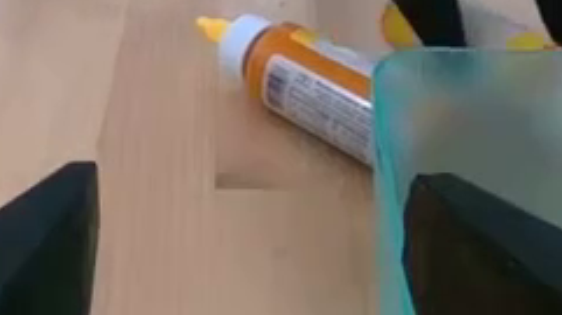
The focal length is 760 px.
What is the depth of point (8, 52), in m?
0.358
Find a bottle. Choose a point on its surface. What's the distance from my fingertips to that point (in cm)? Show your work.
Where the fingertips would meet: pixel (258, 194), depth ≈ 10.9 cm
Bottle: pixel (299, 73), depth ≈ 29.0 cm
Ahead = object depth - fingertip depth = 29.0 - 10.9 = 18.1 cm
Right of the fingertips ≈ 3.3 cm
Down from the fingertips ≈ -1.5 cm
Total distance = √(ahead² + right² + down²) = √(18.1² + 3.3² + (-1.5)²) = 18.5 cm
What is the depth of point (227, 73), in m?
0.334
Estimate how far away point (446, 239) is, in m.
0.089
